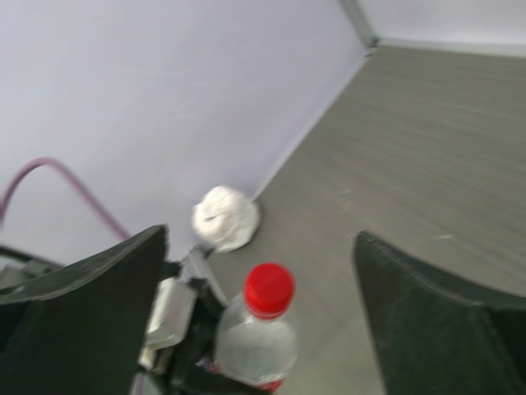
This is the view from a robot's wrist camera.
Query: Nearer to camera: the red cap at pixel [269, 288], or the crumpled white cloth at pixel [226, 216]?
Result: the red cap
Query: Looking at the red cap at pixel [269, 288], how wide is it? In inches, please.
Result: approximately 1.2 in
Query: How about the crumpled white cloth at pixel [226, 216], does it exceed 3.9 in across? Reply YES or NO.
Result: YES
